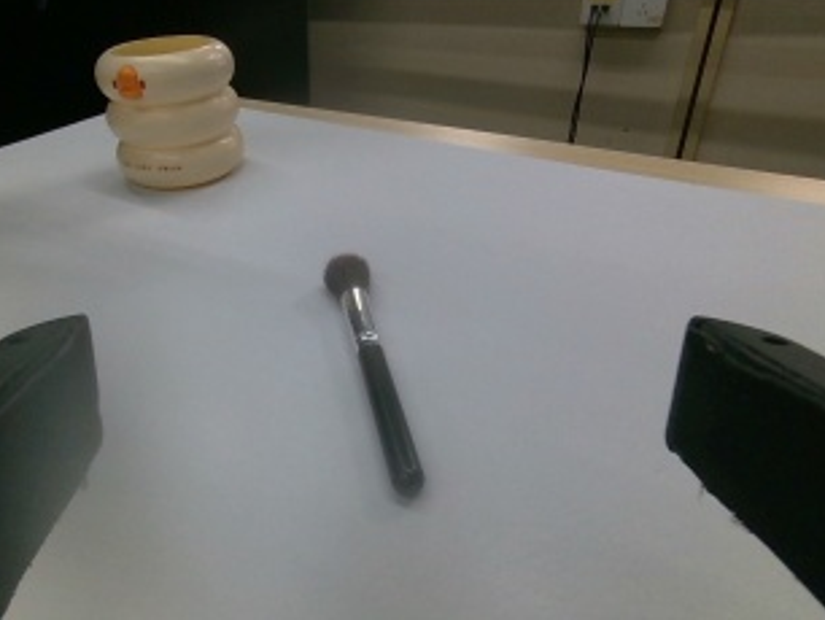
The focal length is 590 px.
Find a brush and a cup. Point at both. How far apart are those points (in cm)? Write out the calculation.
Brush: pixel (376, 370), depth ~ 24.5 cm
Cup: pixel (165, 111), depth ~ 42.1 cm
Difference in the image plane ~ 21.3 cm
Depth difference = 42.1 - 24.5 = 17.6 cm
Distance = sqrt(difference in the image plane**2 + depth difference**2) = sqrt(21.3**2 + 17.6**2) = 27.6 cm
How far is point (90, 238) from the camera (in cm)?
39.4
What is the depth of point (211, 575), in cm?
18.5
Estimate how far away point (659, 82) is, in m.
1.33
